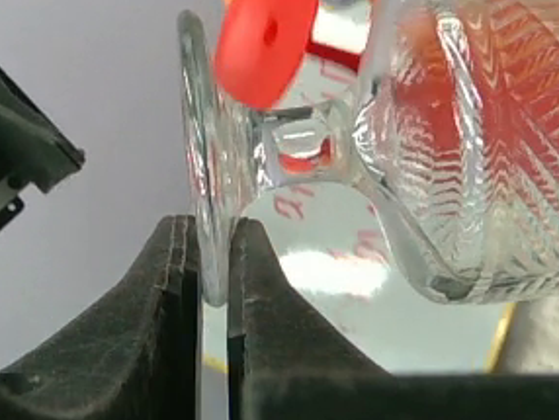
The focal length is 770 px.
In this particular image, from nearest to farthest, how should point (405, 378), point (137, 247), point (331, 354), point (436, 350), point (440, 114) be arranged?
point (405, 378), point (331, 354), point (440, 114), point (436, 350), point (137, 247)

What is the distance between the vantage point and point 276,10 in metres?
0.29

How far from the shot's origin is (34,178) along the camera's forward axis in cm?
28.8

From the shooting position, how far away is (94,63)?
29.23 inches

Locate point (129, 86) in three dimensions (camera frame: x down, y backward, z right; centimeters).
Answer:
(-12.4, -75.8, -15.1)

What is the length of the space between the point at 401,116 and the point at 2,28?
0.67 metres

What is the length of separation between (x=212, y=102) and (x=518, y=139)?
51 mm

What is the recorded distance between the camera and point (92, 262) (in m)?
0.80

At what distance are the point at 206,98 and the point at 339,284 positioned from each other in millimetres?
530

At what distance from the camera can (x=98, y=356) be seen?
0.08 meters

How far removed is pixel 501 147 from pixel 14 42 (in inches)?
26.80

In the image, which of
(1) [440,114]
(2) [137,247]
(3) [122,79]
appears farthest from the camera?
(2) [137,247]

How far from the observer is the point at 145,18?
0.74 metres

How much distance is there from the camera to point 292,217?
0.66 m

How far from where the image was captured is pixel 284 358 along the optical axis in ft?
0.27

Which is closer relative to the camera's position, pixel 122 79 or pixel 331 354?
pixel 331 354

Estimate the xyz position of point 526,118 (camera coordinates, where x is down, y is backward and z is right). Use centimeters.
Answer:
(-1.4, -12.0, 3.8)

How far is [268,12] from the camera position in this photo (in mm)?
294

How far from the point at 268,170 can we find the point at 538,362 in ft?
1.70

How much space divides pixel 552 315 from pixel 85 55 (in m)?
0.48

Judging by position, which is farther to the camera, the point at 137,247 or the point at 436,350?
the point at 137,247

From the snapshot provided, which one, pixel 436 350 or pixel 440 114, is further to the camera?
pixel 436 350

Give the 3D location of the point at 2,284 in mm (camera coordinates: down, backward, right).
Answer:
(76, -784, -284)
